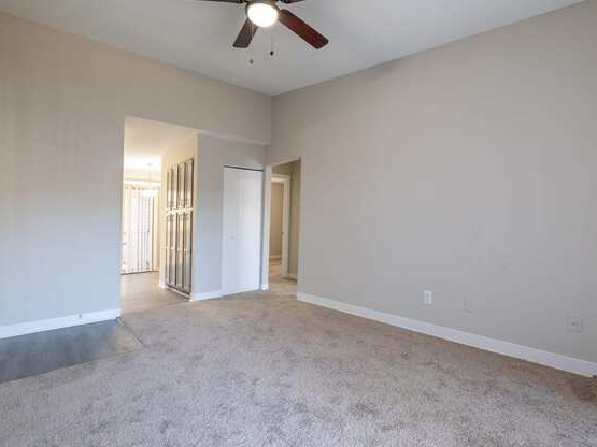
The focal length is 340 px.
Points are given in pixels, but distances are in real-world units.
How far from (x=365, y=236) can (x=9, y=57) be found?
13.2 feet

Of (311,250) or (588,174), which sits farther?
(311,250)

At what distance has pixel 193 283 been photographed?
4.67m

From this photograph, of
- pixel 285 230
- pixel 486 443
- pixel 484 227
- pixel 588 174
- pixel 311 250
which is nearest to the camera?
pixel 486 443

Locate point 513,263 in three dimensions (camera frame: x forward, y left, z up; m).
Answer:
(3.07, -1.88, -0.35)

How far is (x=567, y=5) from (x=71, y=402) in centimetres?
460

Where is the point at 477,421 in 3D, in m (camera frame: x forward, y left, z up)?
(2.03, -1.03, -1.15)

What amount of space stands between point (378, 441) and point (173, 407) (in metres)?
1.19

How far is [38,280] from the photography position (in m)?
3.27

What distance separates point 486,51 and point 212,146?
11.1 feet

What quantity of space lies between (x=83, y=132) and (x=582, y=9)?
4600 millimetres

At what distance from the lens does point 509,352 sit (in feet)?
10.1

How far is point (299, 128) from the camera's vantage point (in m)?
4.89

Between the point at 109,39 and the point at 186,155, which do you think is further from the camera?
the point at 186,155

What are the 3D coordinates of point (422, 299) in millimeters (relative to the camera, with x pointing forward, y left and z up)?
(3637, -1287, -793)

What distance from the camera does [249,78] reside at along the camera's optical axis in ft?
14.9

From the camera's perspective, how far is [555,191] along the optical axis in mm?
2876

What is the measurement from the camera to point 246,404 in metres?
2.11

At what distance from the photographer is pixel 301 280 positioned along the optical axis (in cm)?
484

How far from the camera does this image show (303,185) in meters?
4.83

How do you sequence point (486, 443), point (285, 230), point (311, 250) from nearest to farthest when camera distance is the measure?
point (486, 443), point (311, 250), point (285, 230)

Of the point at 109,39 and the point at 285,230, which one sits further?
the point at 285,230

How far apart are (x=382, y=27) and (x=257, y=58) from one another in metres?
1.43
